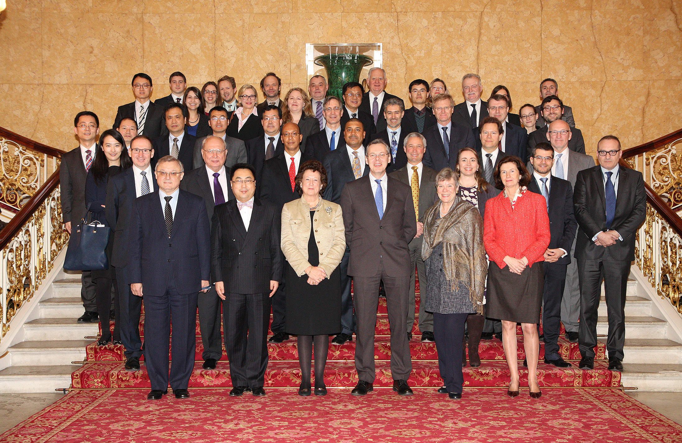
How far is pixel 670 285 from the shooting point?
17.7ft

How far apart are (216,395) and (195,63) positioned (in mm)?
6013

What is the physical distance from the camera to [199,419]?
3.80m

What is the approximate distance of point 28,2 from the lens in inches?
342

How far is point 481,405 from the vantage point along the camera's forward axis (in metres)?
4.08

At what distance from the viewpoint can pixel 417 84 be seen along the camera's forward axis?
6.27 metres

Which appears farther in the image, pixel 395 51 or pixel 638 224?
pixel 395 51

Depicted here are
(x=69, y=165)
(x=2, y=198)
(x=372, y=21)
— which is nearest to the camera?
(x=69, y=165)

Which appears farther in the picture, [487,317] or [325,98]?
[325,98]

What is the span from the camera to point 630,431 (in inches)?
141

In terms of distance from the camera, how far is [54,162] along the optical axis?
7012 mm

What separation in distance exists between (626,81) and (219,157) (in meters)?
6.88

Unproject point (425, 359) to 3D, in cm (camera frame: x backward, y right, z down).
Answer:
(-489, 73, 118)

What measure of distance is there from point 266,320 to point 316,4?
20.1 ft

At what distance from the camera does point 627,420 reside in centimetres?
383

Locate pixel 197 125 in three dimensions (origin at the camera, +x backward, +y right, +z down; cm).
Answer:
(-618, -157, -105)

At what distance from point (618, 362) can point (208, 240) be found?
348 centimetres

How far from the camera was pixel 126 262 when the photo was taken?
455cm

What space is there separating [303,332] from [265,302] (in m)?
0.39

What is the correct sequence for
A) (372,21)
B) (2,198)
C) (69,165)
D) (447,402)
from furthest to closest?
(372,21)
(2,198)
(69,165)
(447,402)

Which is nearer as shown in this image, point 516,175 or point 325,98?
point 516,175

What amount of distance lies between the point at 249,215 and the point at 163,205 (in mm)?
675

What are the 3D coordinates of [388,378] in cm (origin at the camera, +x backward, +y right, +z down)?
(-457, 38, 126)
